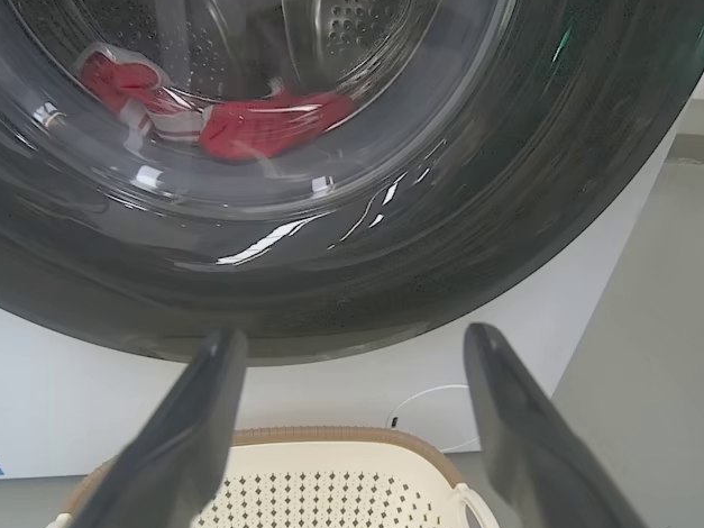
**Question:** i need the depth for pixel [97, 355]
Roughly is fine.
**Answer:** ~16in

**Question:** What's the distance from my viewpoint to pixel [96, 139]? Roughly is fine.
**Answer:** ~14in

**Question:** Could you work out the distance between pixel [417, 316] and pixel [97, 355]? Roughly is fine.
**Answer:** ~10in

**Question:** Of pixel [2, 366] and pixel [475, 297], which has the smaller depth?
**Answer:** pixel [475, 297]

**Question:** What's the depth to pixel [417, 316]? Roughly is fine.
**Answer:** ~14in

